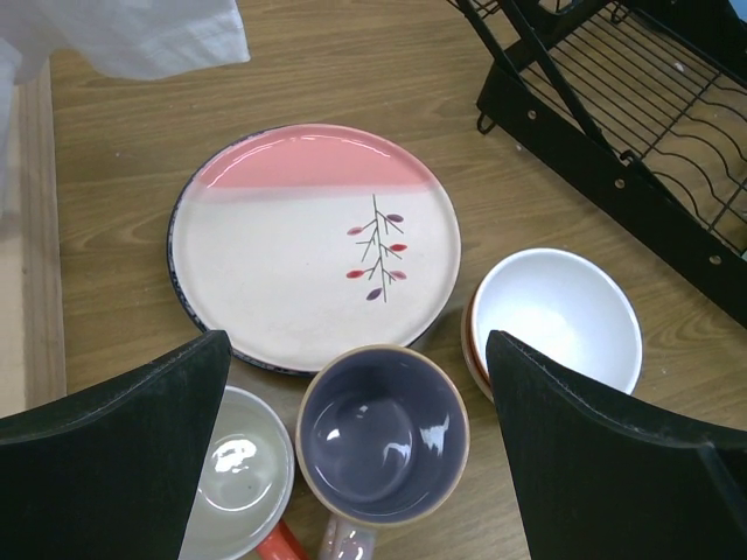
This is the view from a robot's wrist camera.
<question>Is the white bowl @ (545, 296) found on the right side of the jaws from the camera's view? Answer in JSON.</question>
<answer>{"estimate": true}</answer>
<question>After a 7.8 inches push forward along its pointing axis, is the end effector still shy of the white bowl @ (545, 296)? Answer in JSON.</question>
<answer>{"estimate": false}</answer>
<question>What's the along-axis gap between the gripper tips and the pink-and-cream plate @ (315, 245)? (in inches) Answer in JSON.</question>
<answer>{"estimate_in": 6.2}</answer>
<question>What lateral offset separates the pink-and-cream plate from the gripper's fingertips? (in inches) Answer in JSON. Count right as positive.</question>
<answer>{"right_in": -1.5}</answer>
